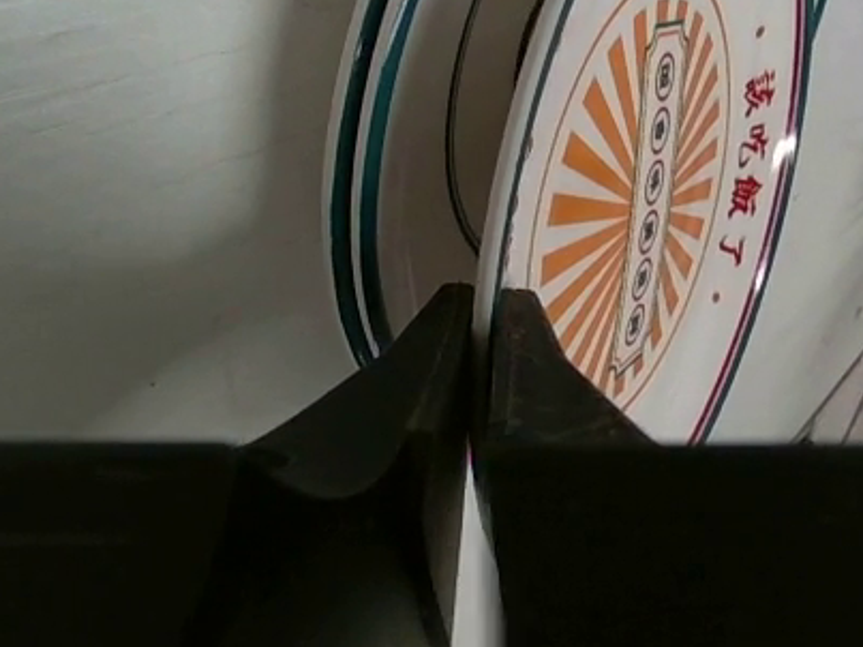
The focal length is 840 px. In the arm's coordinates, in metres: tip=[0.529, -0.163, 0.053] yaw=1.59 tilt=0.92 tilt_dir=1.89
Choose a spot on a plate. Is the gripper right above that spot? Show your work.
Plate: at (645, 172)
Going straight down, the gripper lands at: (398, 255)
Offset right in the image ≈ 0.068 m
Offset up in the image ≈ -0.011 m (measured parallel to the ground, though from here the point appears above the landing spot)
Image right, in the arm's axes = (cos(yaw), sin(yaw)) = (cos(1.59), sin(1.59)) = (-0.019, 1.000)
Image up, in the arm's axes = (-sin(yaw), cos(yaw)) = (-1.000, -0.019)
Move = offset right × image right + offset up × image up = 0.068 × (-0.019, 1.000) + (-0.011) × (-1.000, -0.019) = (0.010, 0.068) m
New position = tip + move = (0.529, -0.163) + (0.010, 0.068) = (0.539, -0.095) m
Distance to move = √(0.010² + 0.068²) = 0.069 m
Lined up (within 0.02 m)? 0.069 ≥ 0.02, so no
